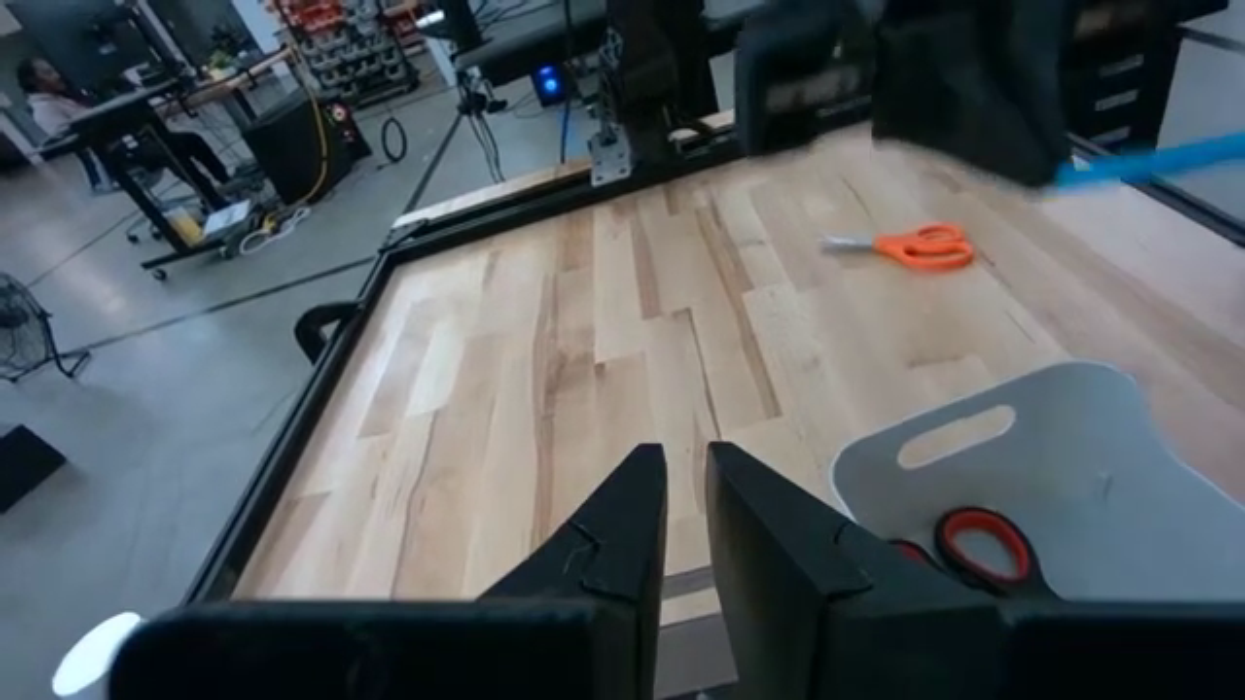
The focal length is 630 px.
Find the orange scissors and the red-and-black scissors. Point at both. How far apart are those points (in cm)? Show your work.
Orange scissors: pixel (930, 249), depth: about 50.7 cm
Red-and-black scissors: pixel (1022, 584), depth: about 28.2 cm
Difference across the image: about 20.0 cm
Depth difference = 50.7 - 28.2 = 22.5 cm
Total distance = sqrt(difference across the image^2 + depth difference^2) = sqrt(20.0^2 + 22.5^2) = 30.1 cm
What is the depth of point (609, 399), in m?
0.49
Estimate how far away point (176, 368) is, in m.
3.02
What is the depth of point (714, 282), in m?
0.57
